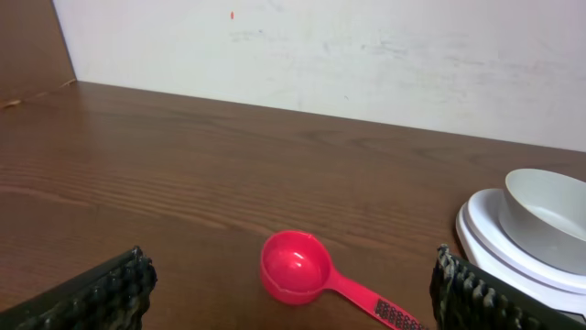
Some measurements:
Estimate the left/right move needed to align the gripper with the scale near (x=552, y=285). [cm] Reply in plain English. The lateral move that lines the hand up with the scale near (x=552, y=285) is 23.6 cm to the right.
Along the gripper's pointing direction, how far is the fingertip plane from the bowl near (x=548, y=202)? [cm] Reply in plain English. In the gripper's forward direction, the gap from the tips to the bowl near (x=548, y=202) measures 21.2 cm.
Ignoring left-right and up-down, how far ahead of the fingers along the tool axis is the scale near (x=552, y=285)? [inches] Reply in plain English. Looking down the gripper's axis, the fingertips are behind the scale near (x=552, y=285) by 4.9 in.
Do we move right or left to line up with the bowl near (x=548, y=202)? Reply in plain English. Aligning the TCP with the bowl near (x=548, y=202) requires a shift to the right.
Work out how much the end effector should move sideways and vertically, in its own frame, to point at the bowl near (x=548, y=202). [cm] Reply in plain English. Aligning the claw with the bowl near (x=548, y=202) in the gripper frame takes 28.7 cm to the right and 11.3 cm down.
